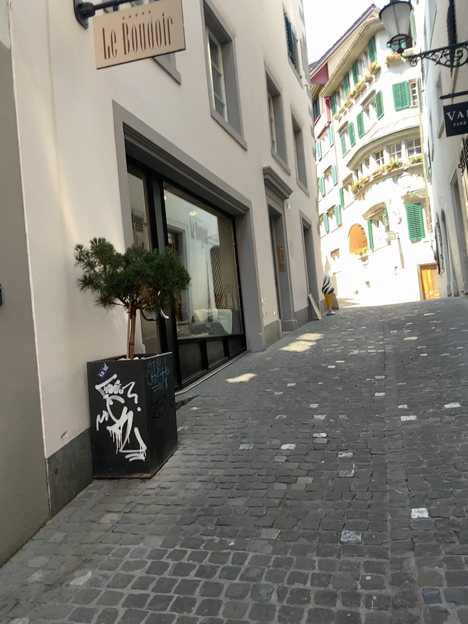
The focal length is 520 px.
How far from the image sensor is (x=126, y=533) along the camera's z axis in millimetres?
2611

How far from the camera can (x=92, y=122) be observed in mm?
3924

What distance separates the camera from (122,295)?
348cm

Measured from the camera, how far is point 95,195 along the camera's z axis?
3865mm

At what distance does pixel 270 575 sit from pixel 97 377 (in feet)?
5.87

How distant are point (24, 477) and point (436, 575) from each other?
6.56 ft

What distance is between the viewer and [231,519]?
104 inches

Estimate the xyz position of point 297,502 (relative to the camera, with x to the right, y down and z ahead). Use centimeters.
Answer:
(33, 101, 275)

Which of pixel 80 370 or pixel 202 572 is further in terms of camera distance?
pixel 80 370

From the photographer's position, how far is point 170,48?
3.85 meters

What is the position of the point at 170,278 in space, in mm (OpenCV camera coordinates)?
(-432, -217, 3500)

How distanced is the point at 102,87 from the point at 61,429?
266cm

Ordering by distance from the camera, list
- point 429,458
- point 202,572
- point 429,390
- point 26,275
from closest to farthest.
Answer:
1. point 202,572
2. point 26,275
3. point 429,458
4. point 429,390

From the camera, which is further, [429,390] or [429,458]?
[429,390]

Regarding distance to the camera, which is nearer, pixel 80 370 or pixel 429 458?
pixel 429 458

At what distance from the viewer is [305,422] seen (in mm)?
4082

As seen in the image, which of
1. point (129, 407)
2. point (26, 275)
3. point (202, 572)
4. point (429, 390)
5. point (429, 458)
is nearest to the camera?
point (202, 572)

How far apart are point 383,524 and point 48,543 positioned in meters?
1.64

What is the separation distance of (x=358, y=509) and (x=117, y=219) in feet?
8.90

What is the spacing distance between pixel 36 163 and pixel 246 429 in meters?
2.40

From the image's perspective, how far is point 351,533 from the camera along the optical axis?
238 centimetres

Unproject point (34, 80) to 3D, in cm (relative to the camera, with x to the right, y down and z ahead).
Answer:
(-122, -140, 318)

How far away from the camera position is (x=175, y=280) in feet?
11.6
